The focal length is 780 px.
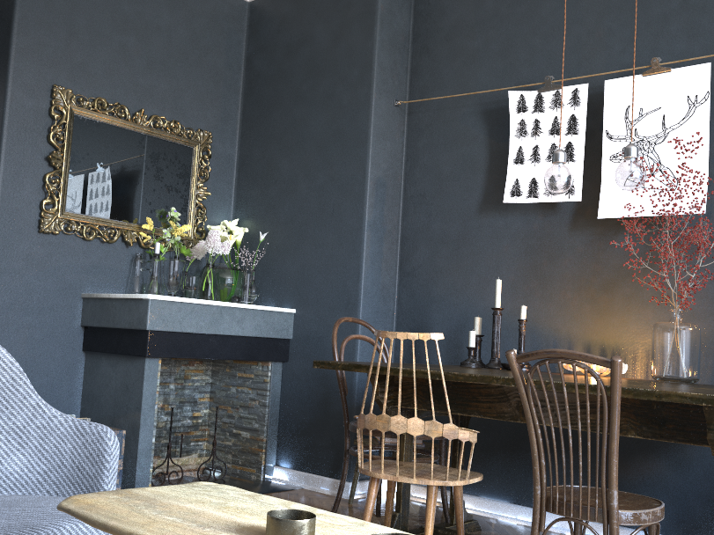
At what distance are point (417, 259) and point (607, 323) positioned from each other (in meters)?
1.13

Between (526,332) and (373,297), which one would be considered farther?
(373,297)

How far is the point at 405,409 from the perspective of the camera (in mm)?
3121

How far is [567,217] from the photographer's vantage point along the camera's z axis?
12.3 feet

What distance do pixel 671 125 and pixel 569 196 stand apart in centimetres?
53

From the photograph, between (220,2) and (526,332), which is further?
(220,2)

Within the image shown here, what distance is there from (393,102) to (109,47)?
159 centimetres

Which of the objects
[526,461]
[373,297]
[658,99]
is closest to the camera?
[658,99]

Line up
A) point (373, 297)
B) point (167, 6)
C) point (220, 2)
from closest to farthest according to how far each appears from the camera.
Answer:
point (373, 297)
point (167, 6)
point (220, 2)

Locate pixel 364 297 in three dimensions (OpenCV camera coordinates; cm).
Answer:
(4, 16, 416)

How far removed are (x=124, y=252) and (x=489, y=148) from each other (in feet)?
6.75

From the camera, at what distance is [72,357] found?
4047 millimetres

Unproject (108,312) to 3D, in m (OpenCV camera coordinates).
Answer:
(-1.26, 0.23, 3.92)

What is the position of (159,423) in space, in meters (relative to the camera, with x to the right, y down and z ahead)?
(-1.12, 0.89, 4.41)

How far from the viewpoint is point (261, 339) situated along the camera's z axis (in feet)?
14.1

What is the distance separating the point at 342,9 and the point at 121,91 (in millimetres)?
1334

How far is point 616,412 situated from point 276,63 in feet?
11.2

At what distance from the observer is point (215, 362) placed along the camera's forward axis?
468 centimetres

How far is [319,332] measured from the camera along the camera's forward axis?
431 centimetres

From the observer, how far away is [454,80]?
14.1ft

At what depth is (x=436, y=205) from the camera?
14.0 feet

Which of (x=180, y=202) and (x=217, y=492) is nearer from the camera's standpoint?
(x=217, y=492)

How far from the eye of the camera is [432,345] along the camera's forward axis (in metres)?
4.18
